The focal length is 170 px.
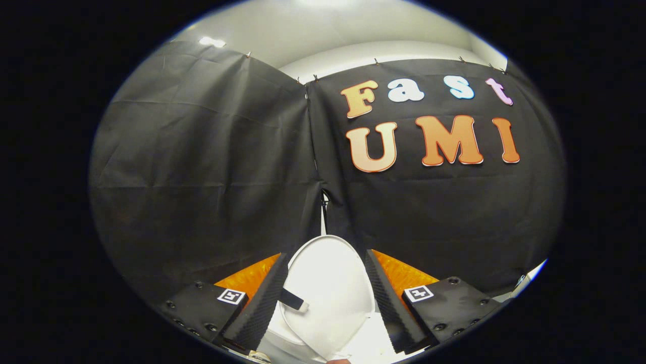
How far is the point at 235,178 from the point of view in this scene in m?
0.729

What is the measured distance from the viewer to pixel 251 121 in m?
0.837

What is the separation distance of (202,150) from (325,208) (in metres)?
0.992

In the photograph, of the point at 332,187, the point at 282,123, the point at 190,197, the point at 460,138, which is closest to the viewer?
the point at 190,197

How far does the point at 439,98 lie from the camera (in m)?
0.726

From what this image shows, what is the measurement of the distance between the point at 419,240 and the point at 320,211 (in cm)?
75.8

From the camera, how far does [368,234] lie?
1145mm

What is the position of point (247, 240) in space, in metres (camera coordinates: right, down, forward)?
(-0.403, 0.294, 0.721)

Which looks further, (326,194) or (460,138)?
(326,194)

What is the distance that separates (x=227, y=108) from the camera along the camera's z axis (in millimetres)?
692

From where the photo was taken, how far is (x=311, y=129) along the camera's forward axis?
1.311 metres

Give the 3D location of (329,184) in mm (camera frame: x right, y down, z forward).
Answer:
(11, -41, 1286)

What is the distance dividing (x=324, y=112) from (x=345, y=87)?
32.0 centimetres

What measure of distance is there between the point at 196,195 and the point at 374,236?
1.120 meters

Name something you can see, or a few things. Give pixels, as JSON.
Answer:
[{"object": "white toilet lid", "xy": [328, 288]}, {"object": "pale ceiling", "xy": [323, 30]}]

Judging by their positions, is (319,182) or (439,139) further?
(319,182)

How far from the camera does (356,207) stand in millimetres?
1182

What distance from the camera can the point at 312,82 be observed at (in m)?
1.316
